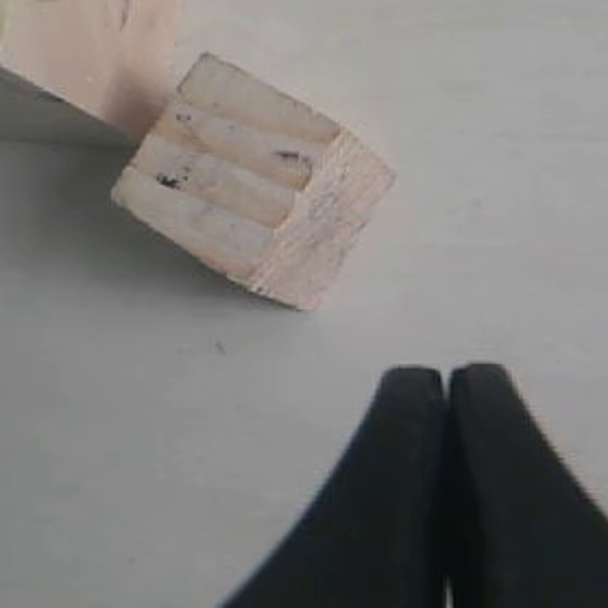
The smallest pale cube at 264,188 measures 6.6 centimetres across.
The distance from the big pale block at 55,57 to the smallest pale cube at 264,188 is 7.4 centimetres.
